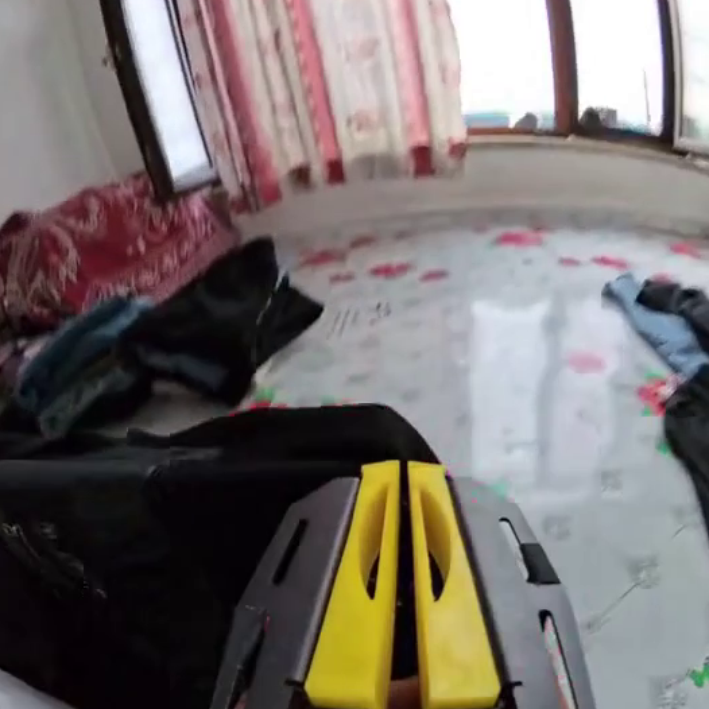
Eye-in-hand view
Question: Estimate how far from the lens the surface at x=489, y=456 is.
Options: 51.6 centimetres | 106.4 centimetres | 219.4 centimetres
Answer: 51.6 centimetres

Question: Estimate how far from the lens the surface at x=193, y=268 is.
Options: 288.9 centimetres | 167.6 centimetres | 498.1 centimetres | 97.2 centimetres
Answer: 167.6 centimetres

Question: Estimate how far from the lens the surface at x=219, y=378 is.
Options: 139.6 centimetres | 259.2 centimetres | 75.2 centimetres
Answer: 75.2 centimetres

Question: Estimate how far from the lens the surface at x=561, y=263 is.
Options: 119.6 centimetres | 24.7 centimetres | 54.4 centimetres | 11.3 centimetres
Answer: 119.6 centimetres

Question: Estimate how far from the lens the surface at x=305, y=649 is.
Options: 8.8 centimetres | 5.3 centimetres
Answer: 5.3 centimetres

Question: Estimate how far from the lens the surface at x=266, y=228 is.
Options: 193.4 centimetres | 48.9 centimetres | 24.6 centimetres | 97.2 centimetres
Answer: 193.4 centimetres

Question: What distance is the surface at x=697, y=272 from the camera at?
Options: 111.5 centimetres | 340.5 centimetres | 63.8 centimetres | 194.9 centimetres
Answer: 111.5 centimetres

